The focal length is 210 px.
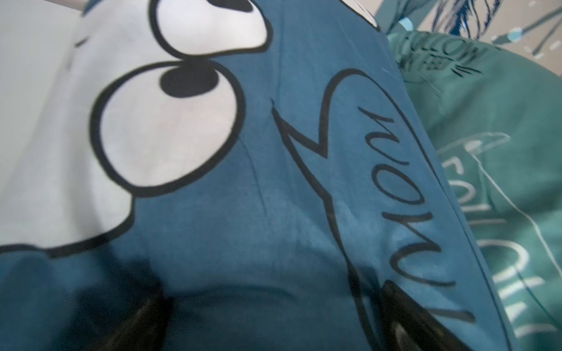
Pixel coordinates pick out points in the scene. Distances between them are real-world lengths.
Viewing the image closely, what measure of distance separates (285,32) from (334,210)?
0.113m

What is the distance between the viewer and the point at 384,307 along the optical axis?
92 millimetres

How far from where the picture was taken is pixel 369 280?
9.3cm

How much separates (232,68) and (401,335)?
14.2cm

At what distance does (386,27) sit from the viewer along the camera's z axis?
352 millimetres

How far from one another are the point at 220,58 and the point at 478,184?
0.199m

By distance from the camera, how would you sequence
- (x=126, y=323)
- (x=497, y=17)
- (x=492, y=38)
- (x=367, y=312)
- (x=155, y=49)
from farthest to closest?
1. (x=492, y=38)
2. (x=497, y=17)
3. (x=155, y=49)
4. (x=367, y=312)
5. (x=126, y=323)

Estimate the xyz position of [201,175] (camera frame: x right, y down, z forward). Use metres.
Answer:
(-0.036, 0.000, 0.093)

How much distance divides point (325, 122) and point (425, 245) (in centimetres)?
7.8

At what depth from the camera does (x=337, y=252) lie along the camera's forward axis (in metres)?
0.093

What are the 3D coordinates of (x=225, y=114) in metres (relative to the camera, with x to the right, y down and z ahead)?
(-0.028, -0.030, 0.105)

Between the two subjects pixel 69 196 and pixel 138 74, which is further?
pixel 138 74

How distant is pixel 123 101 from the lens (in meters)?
0.097

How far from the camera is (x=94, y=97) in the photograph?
9.5 centimetres

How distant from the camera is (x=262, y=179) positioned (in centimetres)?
9.7

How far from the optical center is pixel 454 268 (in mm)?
103

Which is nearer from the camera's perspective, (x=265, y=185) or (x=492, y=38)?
(x=265, y=185)

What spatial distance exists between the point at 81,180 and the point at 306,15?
166mm

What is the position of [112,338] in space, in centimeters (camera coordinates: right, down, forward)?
(-5.2, 4.7, 6.2)

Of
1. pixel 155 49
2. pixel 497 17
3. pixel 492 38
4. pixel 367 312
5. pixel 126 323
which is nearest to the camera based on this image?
pixel 126 323

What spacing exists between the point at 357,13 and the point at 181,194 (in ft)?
0.681

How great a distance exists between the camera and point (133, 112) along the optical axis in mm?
97

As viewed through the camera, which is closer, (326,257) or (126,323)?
(126,323)
